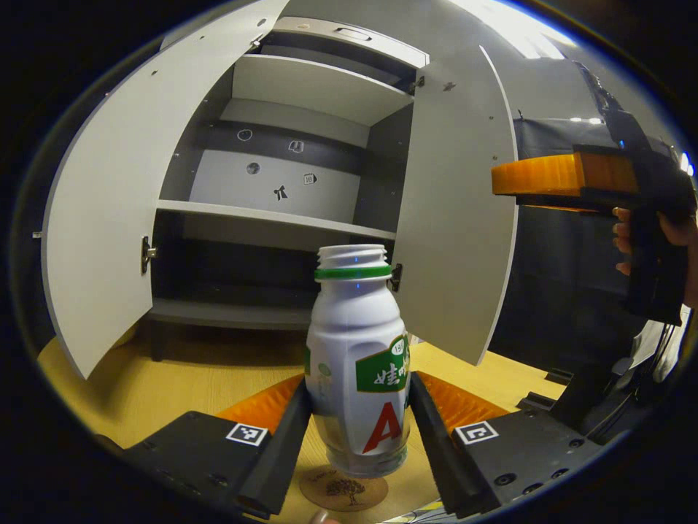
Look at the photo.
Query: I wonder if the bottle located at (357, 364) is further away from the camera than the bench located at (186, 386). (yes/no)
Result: no
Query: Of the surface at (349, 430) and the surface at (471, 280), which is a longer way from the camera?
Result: surface at (471, 280)
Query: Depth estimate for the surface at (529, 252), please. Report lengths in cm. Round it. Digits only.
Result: 80
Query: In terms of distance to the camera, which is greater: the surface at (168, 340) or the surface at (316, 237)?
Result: surface at (316, 237)
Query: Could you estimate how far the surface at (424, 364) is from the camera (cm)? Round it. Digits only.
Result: 51
